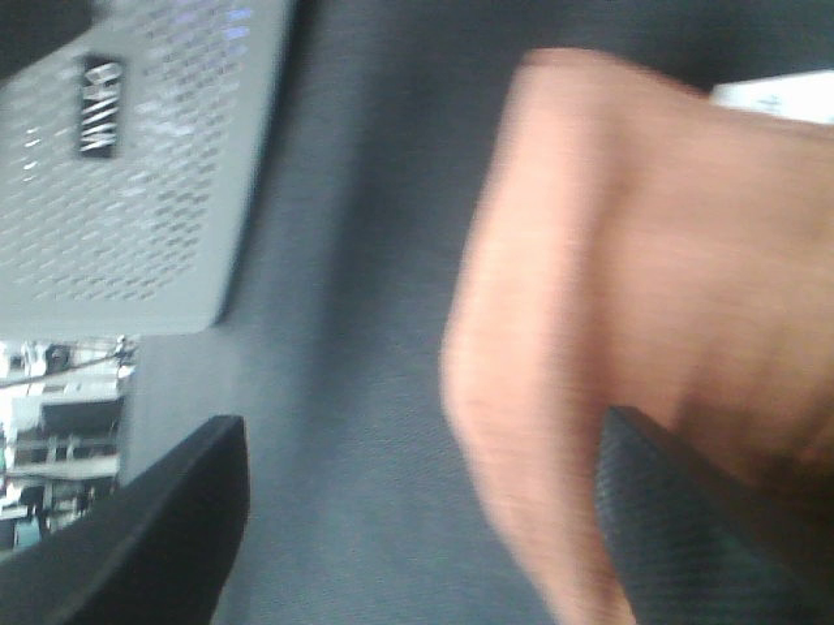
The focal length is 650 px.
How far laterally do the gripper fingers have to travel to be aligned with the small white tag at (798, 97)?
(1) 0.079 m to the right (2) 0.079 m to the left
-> 1
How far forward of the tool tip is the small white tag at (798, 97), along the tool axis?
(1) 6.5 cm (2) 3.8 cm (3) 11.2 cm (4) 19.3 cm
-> 2
